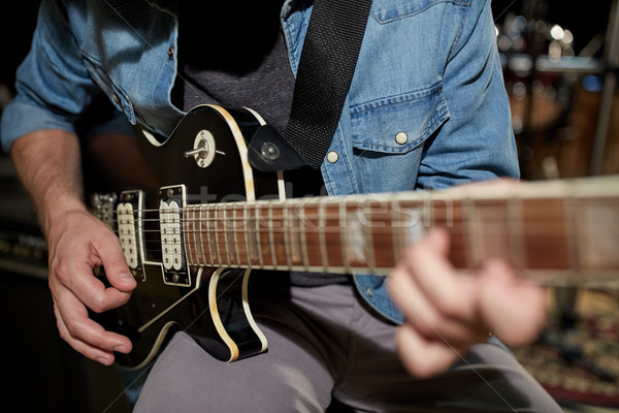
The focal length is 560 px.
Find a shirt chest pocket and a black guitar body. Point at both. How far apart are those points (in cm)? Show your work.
Shirt chest pocket: at (394, 137), depth ≈ 54.4 cm
Black guitar body: at (185, 285), depth ≈ 54.6 cm
Difference across the image ≈ 25.1 cm
Depth difference = 54.6 - 54.4 = 0.2 cm
Total distance = √(difference across the image² + depth difference²) = √(25.1² + 0.2²) = 25.1 cm
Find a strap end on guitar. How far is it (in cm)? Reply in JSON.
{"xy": [272, 152], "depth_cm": 50.6}
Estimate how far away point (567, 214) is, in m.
0.331
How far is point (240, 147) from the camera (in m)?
0.503
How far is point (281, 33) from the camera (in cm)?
57.2
